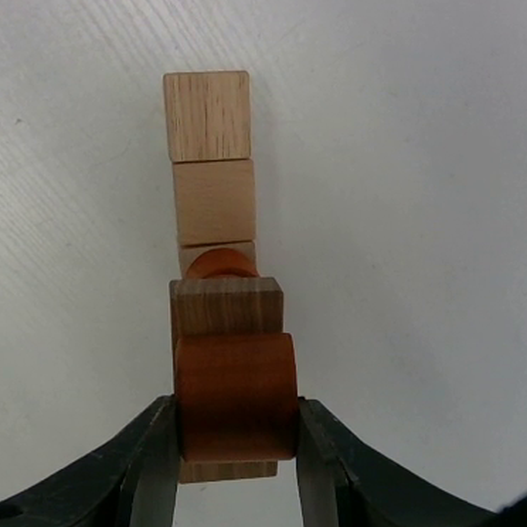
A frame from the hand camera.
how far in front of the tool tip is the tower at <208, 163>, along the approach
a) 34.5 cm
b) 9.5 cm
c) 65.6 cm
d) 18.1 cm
b
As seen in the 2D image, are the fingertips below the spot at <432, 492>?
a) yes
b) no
b
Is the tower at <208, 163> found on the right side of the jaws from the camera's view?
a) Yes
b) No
b
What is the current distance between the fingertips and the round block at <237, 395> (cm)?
1.4 cm
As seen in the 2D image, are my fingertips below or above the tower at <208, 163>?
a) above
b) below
b
